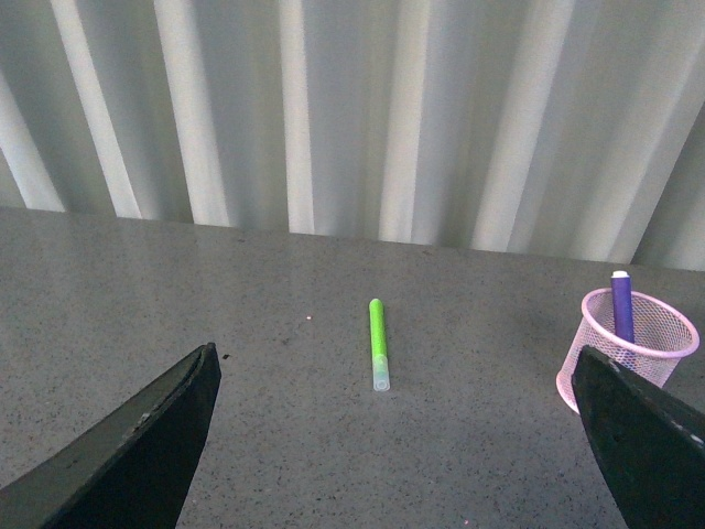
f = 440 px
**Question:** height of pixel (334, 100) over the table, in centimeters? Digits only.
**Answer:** 20.5

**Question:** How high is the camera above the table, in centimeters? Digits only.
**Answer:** 31.9

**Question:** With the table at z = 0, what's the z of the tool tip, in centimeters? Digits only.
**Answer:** 24.8

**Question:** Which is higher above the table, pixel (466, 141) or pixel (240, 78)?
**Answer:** pixel (240, 78)

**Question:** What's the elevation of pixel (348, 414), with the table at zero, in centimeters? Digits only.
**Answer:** 0.0

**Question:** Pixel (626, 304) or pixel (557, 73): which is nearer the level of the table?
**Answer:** pixel (626, 304)

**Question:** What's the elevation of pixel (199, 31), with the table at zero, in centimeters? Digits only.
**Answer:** 28.1

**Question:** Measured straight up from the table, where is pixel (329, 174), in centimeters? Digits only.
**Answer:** 9.9

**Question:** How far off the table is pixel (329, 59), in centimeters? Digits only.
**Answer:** 25.7

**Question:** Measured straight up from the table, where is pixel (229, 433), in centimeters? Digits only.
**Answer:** 0.0

